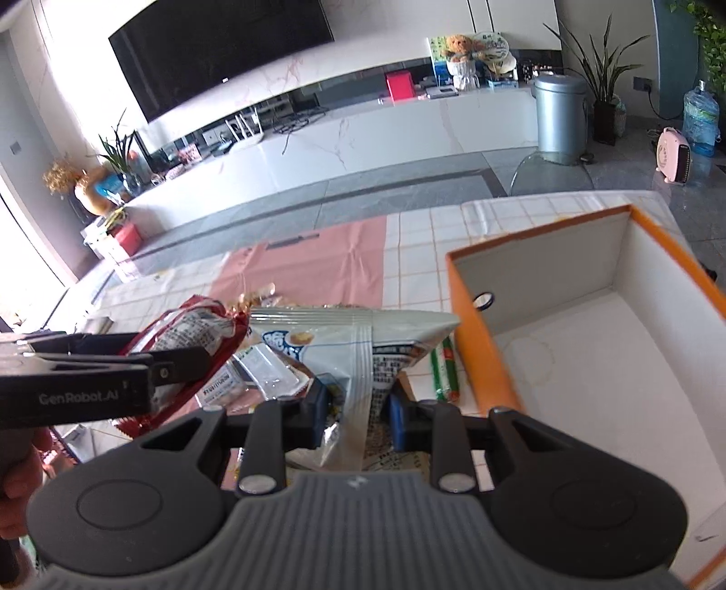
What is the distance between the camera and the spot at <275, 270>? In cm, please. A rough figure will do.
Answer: 52cm.
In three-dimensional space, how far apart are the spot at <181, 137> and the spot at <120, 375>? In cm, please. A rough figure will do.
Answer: approx 221cm
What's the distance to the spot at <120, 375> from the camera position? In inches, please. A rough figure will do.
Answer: 4in.
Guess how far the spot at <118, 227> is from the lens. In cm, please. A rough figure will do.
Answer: About 178cm.
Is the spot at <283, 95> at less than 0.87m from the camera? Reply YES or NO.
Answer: NO
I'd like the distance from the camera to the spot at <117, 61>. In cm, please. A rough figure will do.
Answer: About 124cm.
